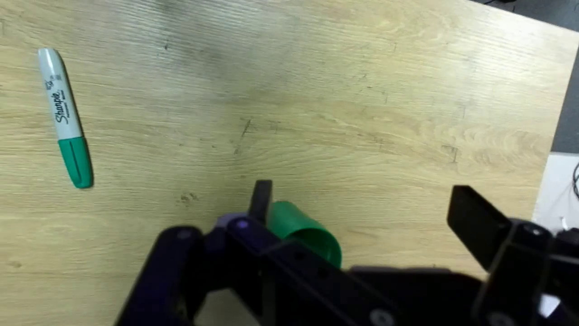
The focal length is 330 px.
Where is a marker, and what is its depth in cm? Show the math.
Location: (65, 118)
Edge pixels: (45, 48), (85, 188)
Size in the image = √((85 - 45)² + (188 - 48)²) = 146 px
True size ≈ 14.0 cm
Depth = focal length × true size / size in the image = 330 × 14.0 / 146 = 31.6 cm
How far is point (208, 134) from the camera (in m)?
0.375
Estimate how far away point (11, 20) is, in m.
0.310
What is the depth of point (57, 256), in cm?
35.7
